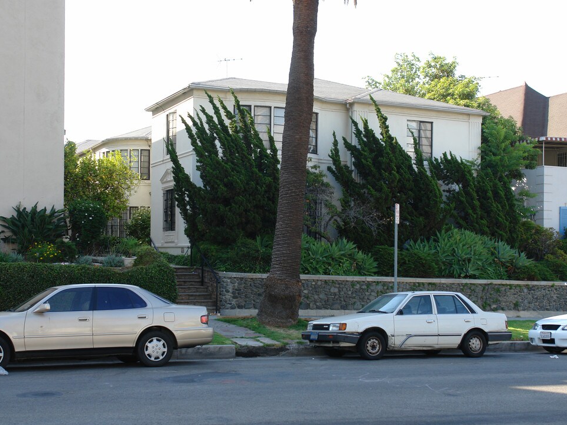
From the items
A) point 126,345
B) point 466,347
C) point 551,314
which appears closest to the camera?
point 126,345

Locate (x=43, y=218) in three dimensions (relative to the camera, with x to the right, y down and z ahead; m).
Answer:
(-7.43, 0.19, 21.60)

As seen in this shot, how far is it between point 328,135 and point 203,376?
17.2m

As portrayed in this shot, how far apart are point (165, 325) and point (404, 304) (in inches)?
193

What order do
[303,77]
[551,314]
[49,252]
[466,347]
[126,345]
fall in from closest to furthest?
[126,345] < [466,347] < [303,77] < [49,252] < [551,314]

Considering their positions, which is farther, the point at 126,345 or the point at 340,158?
the point at 340,158

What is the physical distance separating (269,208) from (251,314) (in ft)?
13.6

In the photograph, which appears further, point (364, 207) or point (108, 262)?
point (364, 207)

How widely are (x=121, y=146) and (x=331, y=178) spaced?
1393 cm

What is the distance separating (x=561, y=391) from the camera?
389 inches

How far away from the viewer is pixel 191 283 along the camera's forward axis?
21585 mm

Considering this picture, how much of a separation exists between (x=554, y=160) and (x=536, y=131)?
3.65 m

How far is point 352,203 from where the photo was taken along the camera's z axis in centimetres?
2579

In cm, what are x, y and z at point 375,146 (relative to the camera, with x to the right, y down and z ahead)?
(335, -240, 2570)

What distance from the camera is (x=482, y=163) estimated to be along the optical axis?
96.1 feet

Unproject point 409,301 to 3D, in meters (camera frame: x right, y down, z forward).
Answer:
(2.52, 1.78, 14.15)

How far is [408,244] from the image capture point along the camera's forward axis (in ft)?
84.1

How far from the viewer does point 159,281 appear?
18170 millimetres

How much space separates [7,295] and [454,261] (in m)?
14.7

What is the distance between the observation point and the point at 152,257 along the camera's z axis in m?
19.7

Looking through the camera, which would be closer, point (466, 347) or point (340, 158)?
point (466, 347)

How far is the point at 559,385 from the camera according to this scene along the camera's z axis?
10481mm

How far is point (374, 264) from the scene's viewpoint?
75.5 ft
